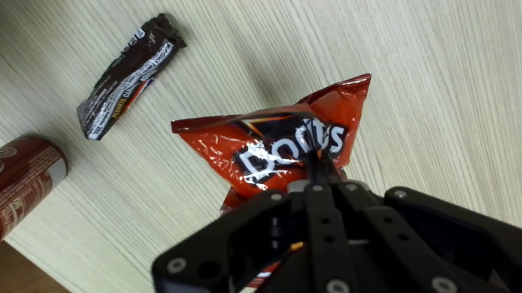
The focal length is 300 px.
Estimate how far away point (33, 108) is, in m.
0.28
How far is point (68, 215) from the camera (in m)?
0.33
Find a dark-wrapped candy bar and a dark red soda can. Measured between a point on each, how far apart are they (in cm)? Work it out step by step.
Dark-wrapped candy bar: at (128, 79), depth ≈ 24.6 cm
Dark red soda can: at (30, 183), depth ≈ 24.5 cm
Gap in the image plane ≈ 11.7 cm
Depth gap = 24.6 - 24.5 = 0.1 cm
Straight-line distance = √(gap in the image plane² + depth gap²) = √(11.7² + 0.1²) = 11.7 cm
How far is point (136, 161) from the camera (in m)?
0.31
